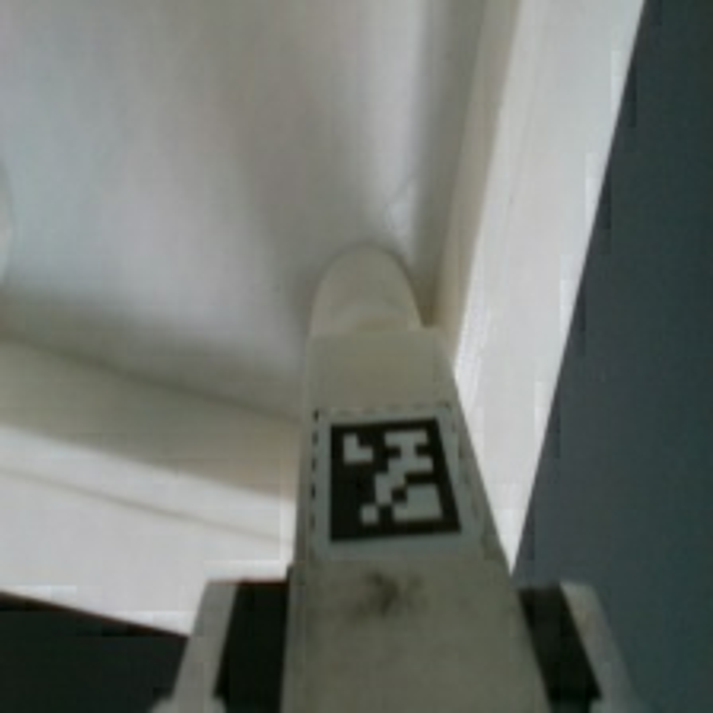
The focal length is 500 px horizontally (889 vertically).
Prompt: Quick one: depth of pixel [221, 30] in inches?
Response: 5

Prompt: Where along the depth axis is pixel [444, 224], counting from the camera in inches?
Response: 6

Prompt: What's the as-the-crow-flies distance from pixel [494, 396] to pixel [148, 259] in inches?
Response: 4

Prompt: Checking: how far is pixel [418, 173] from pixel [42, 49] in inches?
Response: 4

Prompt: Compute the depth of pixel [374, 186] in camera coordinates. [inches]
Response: 6

